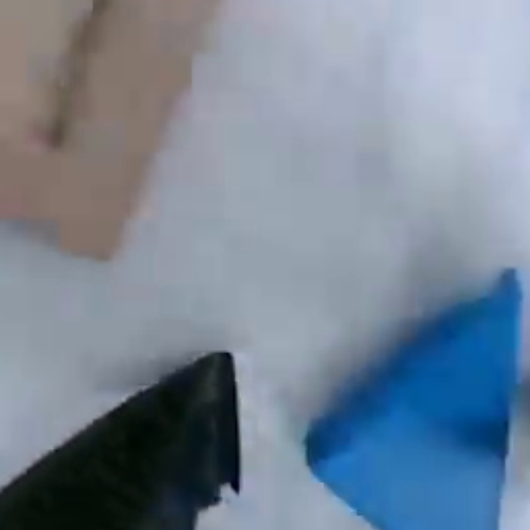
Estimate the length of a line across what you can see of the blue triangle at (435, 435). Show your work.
Real span ≈ 2.4 cm
Edges: (316, 420), (510, 445)
Span in pixels = sqrt((510 - 316)^2 + (445 - 420)^2) = 196 px
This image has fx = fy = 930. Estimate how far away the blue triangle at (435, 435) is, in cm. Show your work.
Depth = focal length * real span / span in pixels = 930 * 2.4 / 196 = 11.4 cm
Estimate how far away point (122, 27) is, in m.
0.10
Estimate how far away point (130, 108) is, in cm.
10.2
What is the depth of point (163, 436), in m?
0.10
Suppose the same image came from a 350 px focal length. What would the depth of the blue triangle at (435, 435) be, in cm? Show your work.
Depth = focal length * real span / span in pixels = 350 * 2.4 / 196 = 4.3 cm
